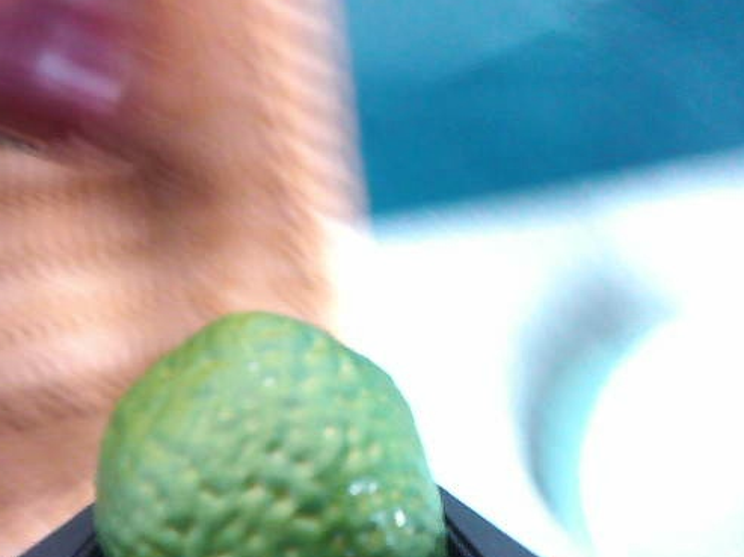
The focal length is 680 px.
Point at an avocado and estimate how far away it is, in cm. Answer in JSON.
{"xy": [273, 520], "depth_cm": 8.6}
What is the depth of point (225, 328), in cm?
10.4
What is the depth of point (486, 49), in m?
0.29
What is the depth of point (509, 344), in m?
0.30
